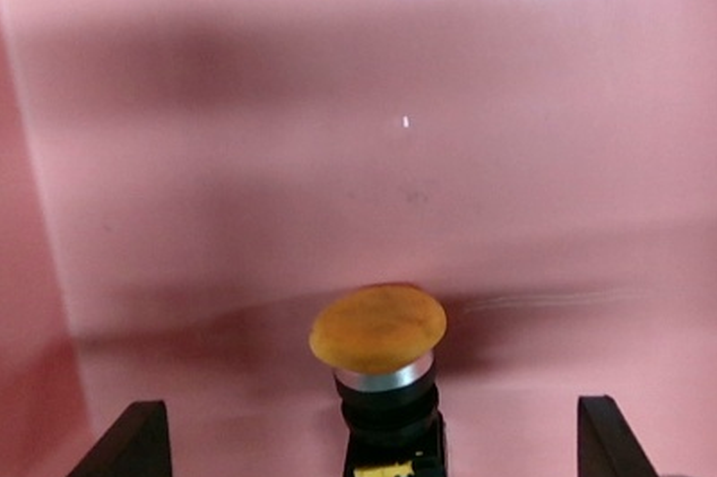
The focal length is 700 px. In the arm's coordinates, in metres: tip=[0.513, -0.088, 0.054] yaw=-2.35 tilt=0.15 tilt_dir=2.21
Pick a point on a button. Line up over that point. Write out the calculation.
Button: at (380, 416)
Going straight down, the gripper lands at: (382, 349)
Error right in the image ≈ 0.000 m
Error up in the image ≈ -0.018 m
Image right, in the arm's axes = (cos(yaw), sin(yaw)) = (cos(-2.35), sin(-2.35)) = (-0.703, -0.711)
Image up, in the arm's axes = (-sin(yaw), cos(yaw)) = (0.711, -0.703)
Move = error right × image right + error up × image up = 0.000 × (-0.703, -0.711) + (-0.018) × (0.711, -0.703) = (-0.013, 0.013) m
Target = tip + move = (0.513, -0.088) + (-0.013, 0.013) = (0.500, -0.075) m
Length of the move = √((-0.013)² + 0.013²) = 0.018 m
Lined up before the move (within 0.02 m)? 0.018 < 0.02, so yes
